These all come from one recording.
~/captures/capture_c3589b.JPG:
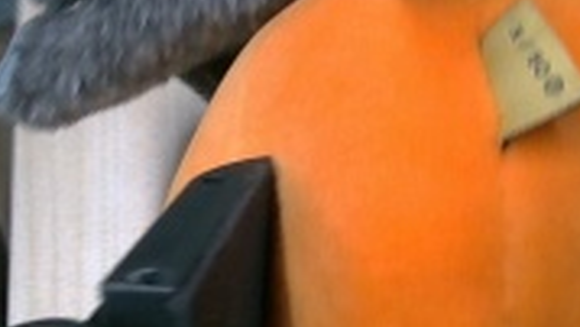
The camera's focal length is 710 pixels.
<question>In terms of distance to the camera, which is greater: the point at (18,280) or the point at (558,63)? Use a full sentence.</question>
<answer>For the point at (18,280) versus the point at (558,63), the deeper object is the point at (18,280).</answer>
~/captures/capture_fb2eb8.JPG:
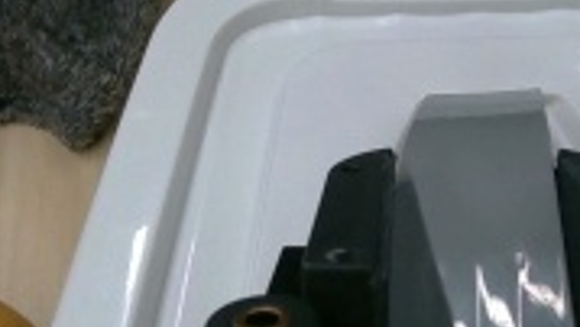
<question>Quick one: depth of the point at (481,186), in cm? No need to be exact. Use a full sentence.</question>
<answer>The point at (481,186) has a depth from the camera of 9 cm.</answer>
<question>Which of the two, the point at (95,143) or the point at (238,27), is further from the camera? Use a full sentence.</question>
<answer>For the point at (95,143) versus the point at (238,27), the deeper object is the point at (95,143).</answer>
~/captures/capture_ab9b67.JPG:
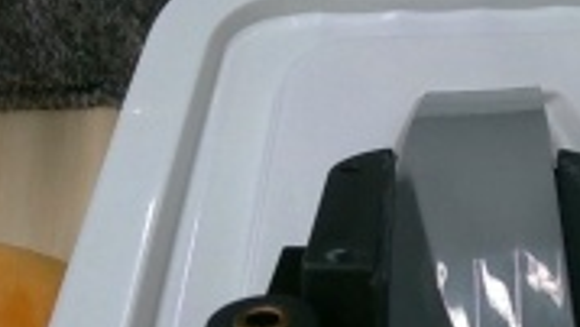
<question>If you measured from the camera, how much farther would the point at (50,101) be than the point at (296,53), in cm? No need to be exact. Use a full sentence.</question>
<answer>In this image, the point at (50,101) is behind the point at (296,53) by roughly 16 cm.</answer>
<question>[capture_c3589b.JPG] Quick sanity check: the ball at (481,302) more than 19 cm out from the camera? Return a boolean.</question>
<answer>False</answer>
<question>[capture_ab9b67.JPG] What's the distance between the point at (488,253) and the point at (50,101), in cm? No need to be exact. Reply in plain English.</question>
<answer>Straight-line distance, the point at (488,253) to the point at (50,101): 30 cm.</answer>
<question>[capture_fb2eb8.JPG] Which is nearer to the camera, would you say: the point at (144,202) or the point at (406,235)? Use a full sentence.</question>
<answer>Between the point at (144,202) and the point at (406,235), the lens is nearest to the point at (406,235).</answer>
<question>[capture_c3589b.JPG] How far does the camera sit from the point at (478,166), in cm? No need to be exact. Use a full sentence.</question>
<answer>The point at (478,166) has a depth from the camera of 8 cm.</answer>
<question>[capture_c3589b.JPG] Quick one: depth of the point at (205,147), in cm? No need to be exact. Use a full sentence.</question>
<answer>The distance between the lens and the point at (205,147) is 10 cm.</answer>
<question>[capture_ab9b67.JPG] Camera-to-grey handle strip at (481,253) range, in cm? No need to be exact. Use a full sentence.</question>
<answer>The range from the camera to the grey handle strip at (481,253) is 9 cm.</answer>
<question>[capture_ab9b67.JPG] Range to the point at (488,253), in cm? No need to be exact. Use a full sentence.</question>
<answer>The point at (488,253) sits 9 cm from the camera.</answer>
